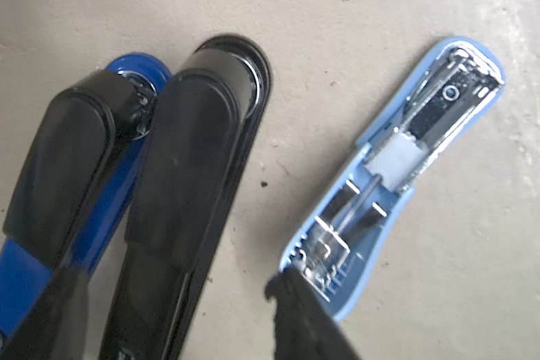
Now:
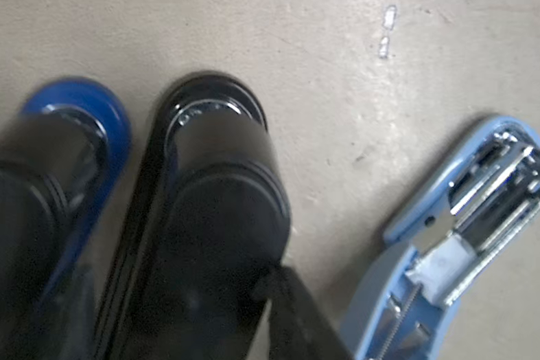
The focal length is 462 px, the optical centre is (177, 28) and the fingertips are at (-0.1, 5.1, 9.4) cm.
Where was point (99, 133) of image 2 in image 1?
[149, 89]
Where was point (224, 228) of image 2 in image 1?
[188, 114]
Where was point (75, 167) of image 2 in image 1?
[125, 102]
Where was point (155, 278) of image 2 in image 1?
[154, 149]
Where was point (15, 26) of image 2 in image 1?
[73, 8]
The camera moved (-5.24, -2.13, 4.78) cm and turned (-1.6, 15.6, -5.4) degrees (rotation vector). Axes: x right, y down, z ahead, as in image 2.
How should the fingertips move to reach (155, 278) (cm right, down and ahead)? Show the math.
Match in image 1: (154, 149)
Lens distortion: small
With the camera's turn undone = (154, 149) rotated by (1.6, -15.6, 5.4) degrees = (12, 133)
Shift in y = 133 - 278 = -145 px
Pixels from centre = 133 - 28 = 105 px
Depth = (focal length * move down - pixels from centre * move ahead) / shift = (462 * (-2.13) - 105 * 4.78) / (-145) = (-984.06 - 501.9) / (-145) = -1485.96 / (-145) = 10.2 cm
Right of the camera ~ -0.5 cm
Down from the camera ~ 5.1 cm
From the fingertips = (right, down, depth) - fingertips = (-0.5, 5.1, 10.2) - (-0.1, 5.1, 9.4) = (-0.4, 0.0, 0.8) cm
Would closing now pinch that exact spot? maybe
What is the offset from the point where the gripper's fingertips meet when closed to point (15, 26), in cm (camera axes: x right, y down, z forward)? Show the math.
Match in image 1: (73, 8)
Lens distortion: small
With the camera's turn undone = (73, 8) rotated by (1.6, -15.6, 5.4) degrees = (-68, -25)
Shift in x = -68 - 15 = -83 px
Pixels from centre = -68 - 177 = -245 px
Depth = (focal length * move right - pixels from centre * move ahead) / shift = (462 * (-5.24) - (-245) * 4.78) / (-83) = (-2420.88 - (-1171.1)) / (-83) = -1249.78 / (-83) = 15.1 cm
Right of the camera = (x - centre x) * depth / focal length = (15 - 177) * 15.1 / 462 = -5.3 cm
Down from the camera = (y - centre y) * depth / focal length = (26 - 28) * 15.1 / 462 = -0.1 cm
From the fingertips = (right, down, depth) - fingertips = (-5.3, -0.1, 15.1) - (-0.1, 5.1, 9.4) = (-5.2, -5.2, 5.7) cm
Would closing now pinch that exact spot? no
